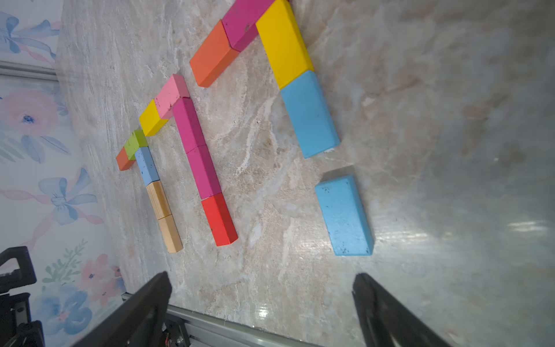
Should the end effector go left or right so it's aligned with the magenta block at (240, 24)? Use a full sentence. Measured against the claw, the magenta block at (240, 24) lies left.
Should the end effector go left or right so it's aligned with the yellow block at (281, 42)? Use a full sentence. Measured against the claw, the yellow block at (281, 42) lies right.
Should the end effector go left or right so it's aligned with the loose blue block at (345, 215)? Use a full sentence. Measured against the claw, the loose blue block at (345, 215) lies right.
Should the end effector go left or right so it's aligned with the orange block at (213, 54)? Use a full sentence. Measured against the claw, the orange block at (213, 54) lies left.
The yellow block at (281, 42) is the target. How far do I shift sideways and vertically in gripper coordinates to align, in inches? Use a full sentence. To center the yellow block at (281, 42) on the tool axis, the gripper moves 0.4 inches to the right and 4.2 inches up.
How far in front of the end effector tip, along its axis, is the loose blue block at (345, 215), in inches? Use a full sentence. Along where the gripper points, the separation between its tips and the loose blue block at (345, 215) is 2.4 inches.
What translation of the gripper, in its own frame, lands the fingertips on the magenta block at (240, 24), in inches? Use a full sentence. In the gripper frame, the offset from the fingertips to the magenta block at (240, 24) is 1.0 inches to the left, 4.8 inches up and 5.9 inches forward.
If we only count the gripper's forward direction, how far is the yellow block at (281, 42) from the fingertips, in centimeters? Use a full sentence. Along where the gripper points, the separation between its tips and the yellow block at (281, 42) is 12.1 centimeters.
